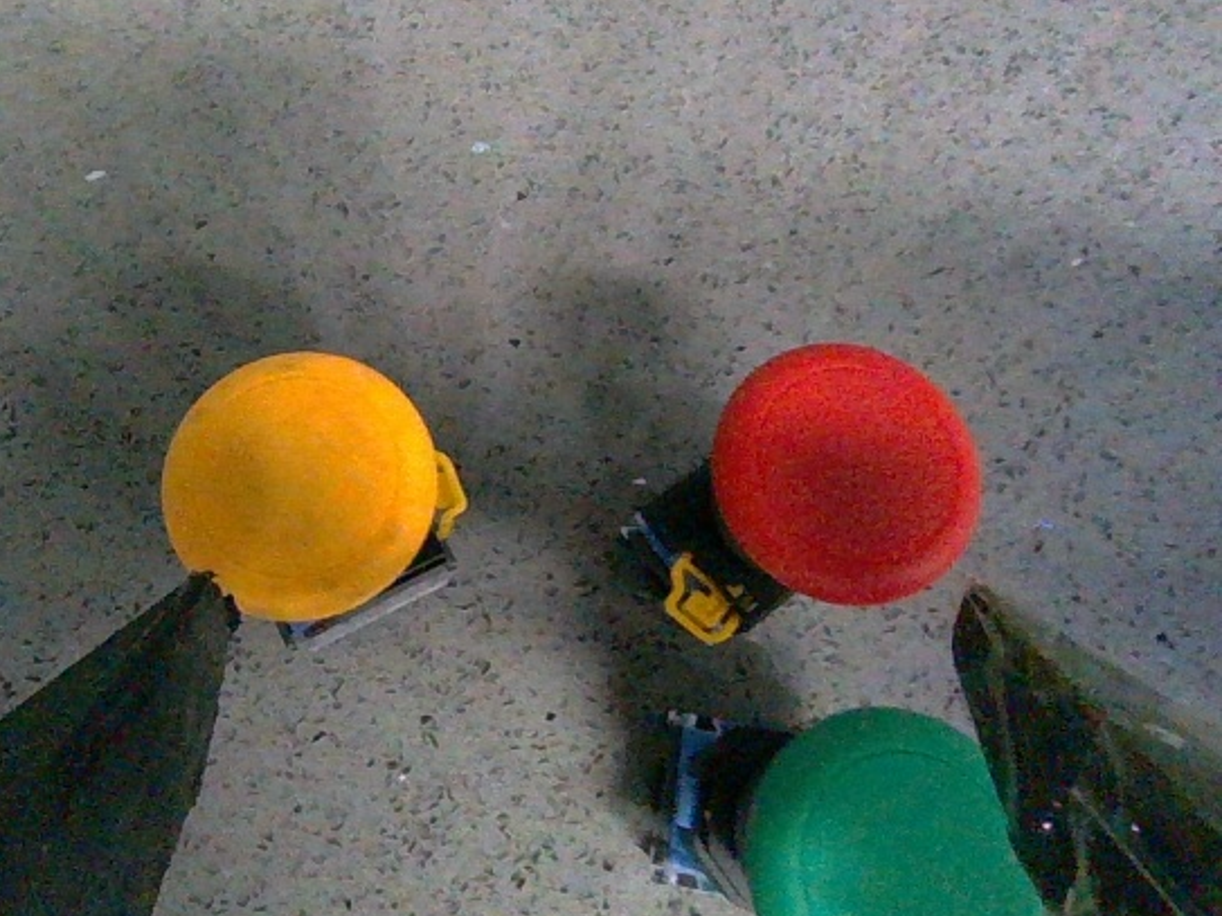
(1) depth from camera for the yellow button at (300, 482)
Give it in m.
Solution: Somewhere near 0.118 metres.
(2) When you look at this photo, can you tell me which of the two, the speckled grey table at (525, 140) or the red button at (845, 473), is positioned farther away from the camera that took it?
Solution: The speckled grey table, I'd say.
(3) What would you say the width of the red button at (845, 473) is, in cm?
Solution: Somewhere near 3.7 centimetres.
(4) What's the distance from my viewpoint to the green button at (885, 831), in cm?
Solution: Its depth is about 10.2 centimetres.
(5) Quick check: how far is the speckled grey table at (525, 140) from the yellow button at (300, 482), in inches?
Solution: Straight line: 5.4 inches.
